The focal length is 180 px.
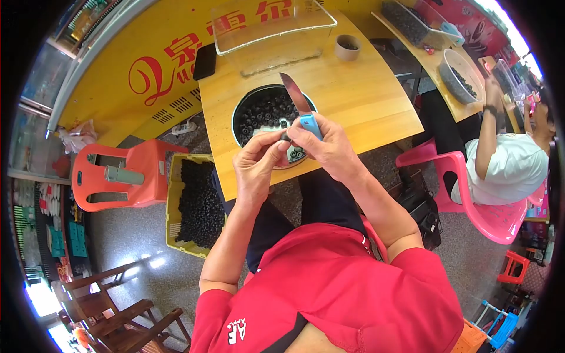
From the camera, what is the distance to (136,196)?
0.700m

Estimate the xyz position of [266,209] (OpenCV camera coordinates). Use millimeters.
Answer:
(-53, 74, 515)

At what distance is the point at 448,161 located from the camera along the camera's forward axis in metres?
0.470

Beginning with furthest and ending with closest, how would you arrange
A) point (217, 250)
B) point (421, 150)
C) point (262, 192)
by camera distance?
point (421, 150)
point (217, 250)
point (262, 192)

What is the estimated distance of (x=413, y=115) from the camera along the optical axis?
0.410m

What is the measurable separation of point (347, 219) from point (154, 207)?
3.926 feet

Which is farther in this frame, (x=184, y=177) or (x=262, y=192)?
(x=184, y=177)

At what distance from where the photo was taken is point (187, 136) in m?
1.026

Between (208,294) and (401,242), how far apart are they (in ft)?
1.259

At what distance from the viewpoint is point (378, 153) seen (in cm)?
92.8

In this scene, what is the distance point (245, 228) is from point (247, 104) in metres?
0.306

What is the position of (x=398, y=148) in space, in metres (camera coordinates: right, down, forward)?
(0.671, -0.205, 0.906)

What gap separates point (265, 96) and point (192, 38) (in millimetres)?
416

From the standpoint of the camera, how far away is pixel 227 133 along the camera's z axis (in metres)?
0.446

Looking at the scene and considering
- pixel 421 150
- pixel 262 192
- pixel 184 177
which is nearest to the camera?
pixel 262 192

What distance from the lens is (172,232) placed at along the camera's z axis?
79.4 cm

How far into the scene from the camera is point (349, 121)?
0.431m

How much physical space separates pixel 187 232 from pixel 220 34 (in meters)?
0.922

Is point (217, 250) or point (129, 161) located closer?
point (217, 250)

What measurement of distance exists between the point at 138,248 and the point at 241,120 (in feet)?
4.419

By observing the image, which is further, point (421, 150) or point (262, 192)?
point (421, 150)

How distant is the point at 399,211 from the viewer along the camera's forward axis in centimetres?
28.7

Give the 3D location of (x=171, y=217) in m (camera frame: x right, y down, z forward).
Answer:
(-0.585, 0.177, 0.792)
